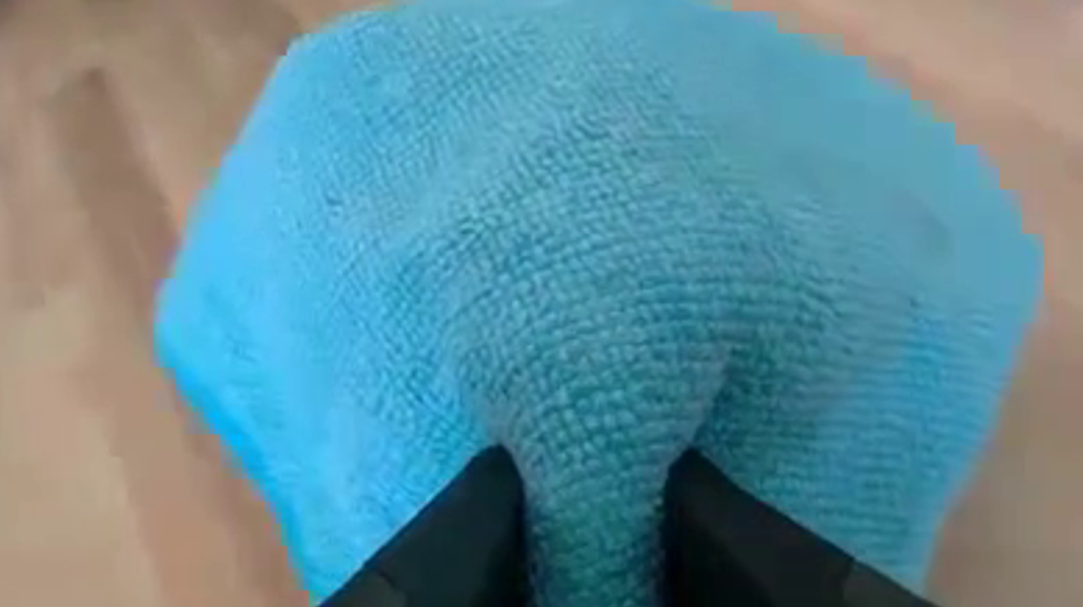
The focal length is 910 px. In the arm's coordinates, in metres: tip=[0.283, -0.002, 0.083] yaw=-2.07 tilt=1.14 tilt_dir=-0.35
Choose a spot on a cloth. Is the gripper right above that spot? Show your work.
Cloth: pixel (591, 488)
Where the gripper would land: (597, 486)
Gap right in the image: about 0.003 m
Gap up in the image: about -0.009 m
Image right, in the arm's axes = (cos(yaw), sin(yaw)) = (cos(-2.07), sin(-2.07)) = (-0.479, -0.878)
Image up, in the arm's axes = (-sin(yaw), cos(yaw)) = (0.878, -0.479)
Move = gap right * image right + gap up * image up = 0.003 * (-0.479, -0.878) + (-0.009) * (0.878, -0.479) = (-0.009, 0.002) m
Goal = tip + move = (0.283, -0.002) + (-0.009, 0.002) = (0.274, 0.000) m
Distance to move = sqrt((-0.009)^2 + 0.002^2) = 0.009 m
Lined up (within 0.02 m)? 0.009 < 0.02, so yes
